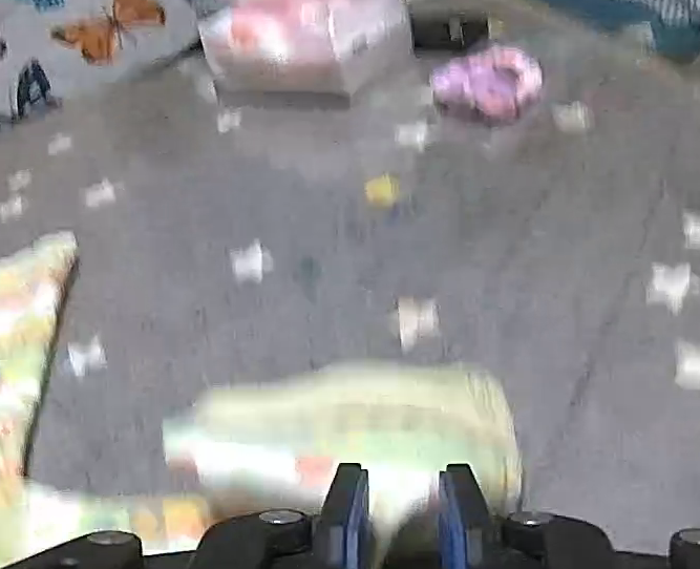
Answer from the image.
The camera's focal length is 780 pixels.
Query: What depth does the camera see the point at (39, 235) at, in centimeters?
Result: 43.8 centimeters
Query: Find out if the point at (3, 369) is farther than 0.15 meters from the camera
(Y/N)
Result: Y
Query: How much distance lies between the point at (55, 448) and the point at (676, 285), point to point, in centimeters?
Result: 24.7 centimeters
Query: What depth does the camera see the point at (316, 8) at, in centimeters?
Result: 48.4 centimeters
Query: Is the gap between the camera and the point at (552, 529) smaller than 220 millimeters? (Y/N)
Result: Y
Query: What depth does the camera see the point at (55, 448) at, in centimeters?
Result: 28.4 centimeters
